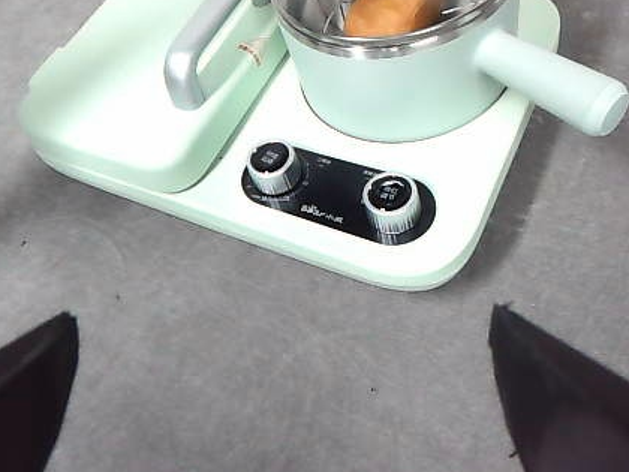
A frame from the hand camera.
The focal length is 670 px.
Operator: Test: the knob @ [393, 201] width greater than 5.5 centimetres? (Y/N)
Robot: N
